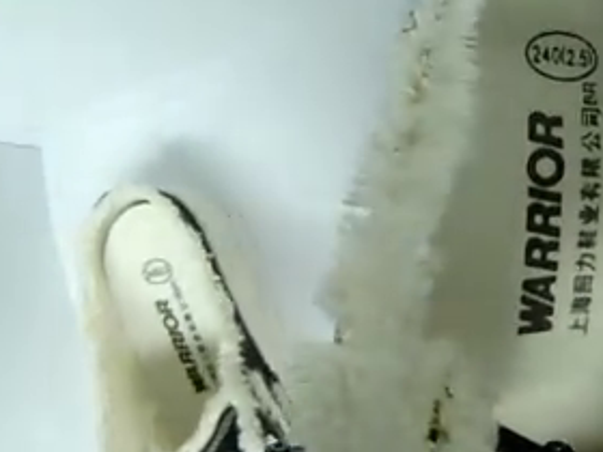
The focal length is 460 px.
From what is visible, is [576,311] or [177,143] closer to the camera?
[576,311]

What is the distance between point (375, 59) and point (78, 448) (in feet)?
0.950

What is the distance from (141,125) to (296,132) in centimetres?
8.5

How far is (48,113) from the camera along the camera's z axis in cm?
23.6

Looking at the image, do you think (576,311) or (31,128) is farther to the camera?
(31,128)

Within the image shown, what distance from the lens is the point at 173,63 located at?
22.7cm

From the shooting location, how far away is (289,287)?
226 millimetres

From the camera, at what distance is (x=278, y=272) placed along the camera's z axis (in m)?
0.226

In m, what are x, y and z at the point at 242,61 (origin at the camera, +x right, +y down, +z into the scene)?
(-0.033, -0.083, 0.223)

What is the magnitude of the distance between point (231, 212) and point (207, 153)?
0.105ft

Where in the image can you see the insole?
(576,212)

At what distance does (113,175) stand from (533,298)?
21.7 cm

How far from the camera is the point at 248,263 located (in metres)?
0.225

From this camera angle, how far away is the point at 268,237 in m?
0.226

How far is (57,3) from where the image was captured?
236mm

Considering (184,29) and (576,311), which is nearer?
(576,311)

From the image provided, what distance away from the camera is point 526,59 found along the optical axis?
87mm

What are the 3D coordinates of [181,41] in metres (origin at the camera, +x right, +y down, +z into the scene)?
(-0.069, -0.097, 0.227)
